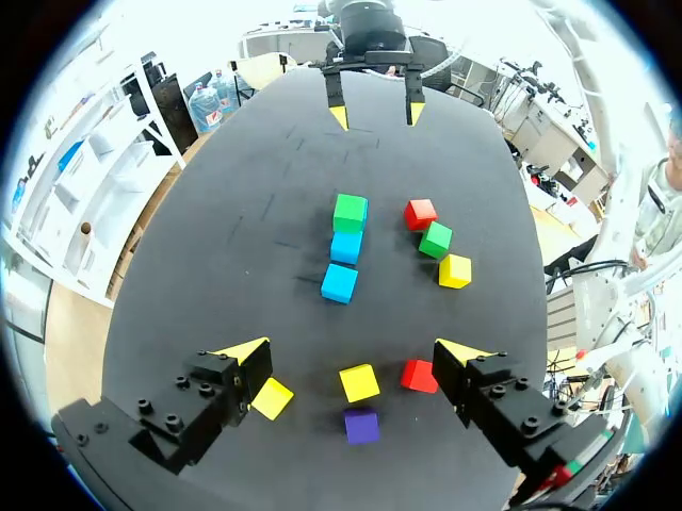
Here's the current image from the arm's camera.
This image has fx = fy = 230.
- Work out which of the yellow cube seen at (272, 398) and pixel (471, 158) is closer to the camera.
= yellow cube seen at (272, 398)
- Determine the distance from pixel (299, 379) to pixel (348, 285). Measure in centimetres.
= 11
- Any idea how far pixel (321, 170) is from the yellow cube seen at (272, 398)? Measure in centimetres.
= 31
- Compute the depth of pixel (501, 176) in camera coordinates. Measure in centimetres.
= 37
- What's the distance from my viewpoint to pixel (299, 379)? Measure in centimetres.
= 21
- Which of these two is further from the camera: pixel (321, 170), pixel (236, 96)?
= pixel (236, 96)
- distance from camera to pixel (324, 442)? Measure in centimetres.
= 18
